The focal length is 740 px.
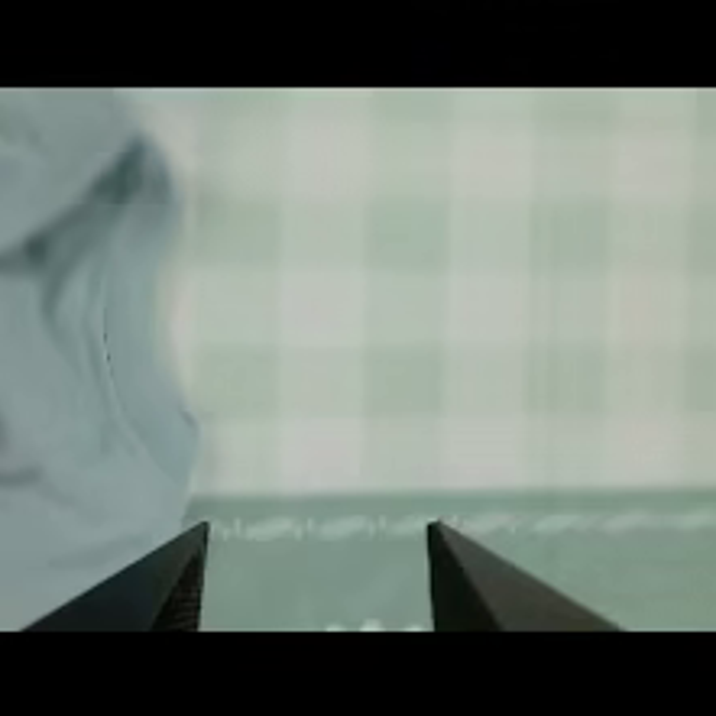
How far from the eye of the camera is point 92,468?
0.361 metres

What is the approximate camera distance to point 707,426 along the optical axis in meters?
0.406

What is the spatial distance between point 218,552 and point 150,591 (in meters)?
0.236

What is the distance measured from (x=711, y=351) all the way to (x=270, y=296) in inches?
9.19

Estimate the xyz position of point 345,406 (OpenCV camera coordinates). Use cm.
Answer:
(-0.7, 2.5, 37.5)

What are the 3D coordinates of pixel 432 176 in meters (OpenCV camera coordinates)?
(0.037, -0.091, 0.383)

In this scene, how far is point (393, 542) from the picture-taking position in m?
0.382

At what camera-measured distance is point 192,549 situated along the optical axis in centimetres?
17.0

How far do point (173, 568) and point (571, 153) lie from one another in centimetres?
31.4

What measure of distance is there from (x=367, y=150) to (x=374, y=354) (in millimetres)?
102

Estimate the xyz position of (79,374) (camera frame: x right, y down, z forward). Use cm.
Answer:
(-13.7, 0.8, 35.8)

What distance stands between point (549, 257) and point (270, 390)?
0.158 m

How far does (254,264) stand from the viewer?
36.8 centimetres

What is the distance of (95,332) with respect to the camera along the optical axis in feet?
1.173

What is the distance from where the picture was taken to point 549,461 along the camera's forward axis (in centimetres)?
39.2

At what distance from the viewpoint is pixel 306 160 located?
1.222ft

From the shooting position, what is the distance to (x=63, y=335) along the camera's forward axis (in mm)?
356

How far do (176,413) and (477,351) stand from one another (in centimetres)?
15.6
